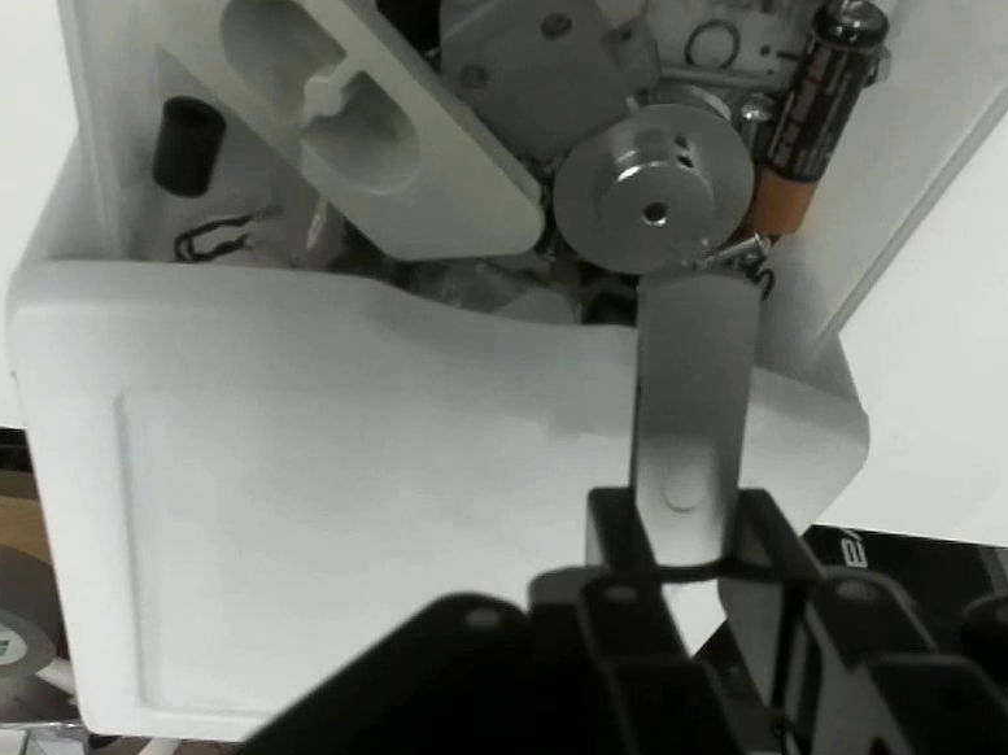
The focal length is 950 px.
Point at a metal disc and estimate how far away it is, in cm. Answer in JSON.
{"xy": [638, 183], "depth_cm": 19.8}
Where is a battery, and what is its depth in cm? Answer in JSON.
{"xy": [820, 107], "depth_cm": 18.6}
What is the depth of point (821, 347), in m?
0.205
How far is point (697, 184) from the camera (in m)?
0.199
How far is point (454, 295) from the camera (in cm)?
20.3
